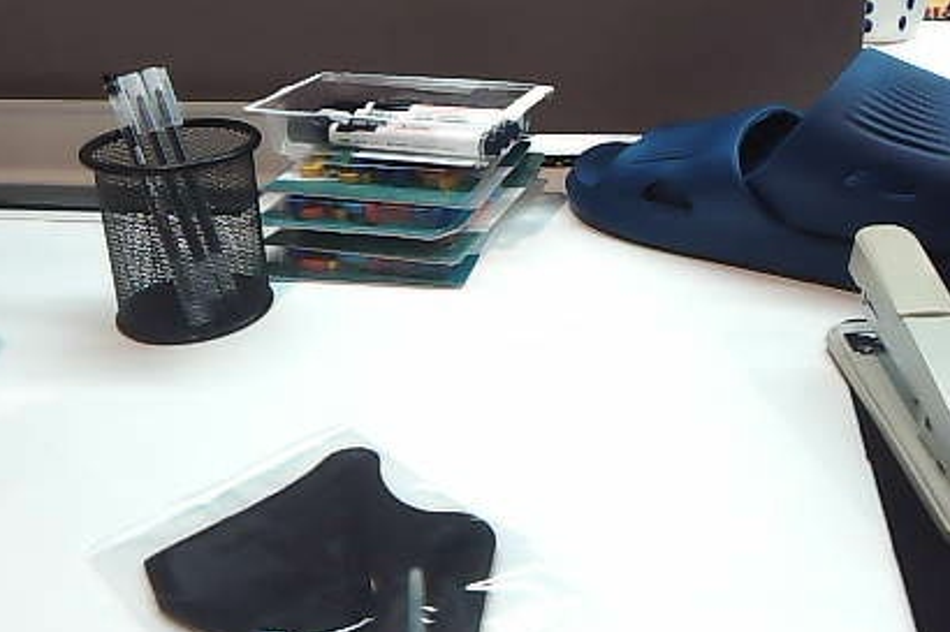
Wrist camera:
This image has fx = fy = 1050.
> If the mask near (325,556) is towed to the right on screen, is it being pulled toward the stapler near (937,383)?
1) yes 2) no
1
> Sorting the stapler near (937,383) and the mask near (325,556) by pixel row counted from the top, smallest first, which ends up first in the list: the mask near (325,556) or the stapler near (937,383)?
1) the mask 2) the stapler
2
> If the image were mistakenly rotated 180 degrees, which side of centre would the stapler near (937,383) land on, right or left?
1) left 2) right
1
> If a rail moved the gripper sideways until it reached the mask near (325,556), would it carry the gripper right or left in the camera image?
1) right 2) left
2
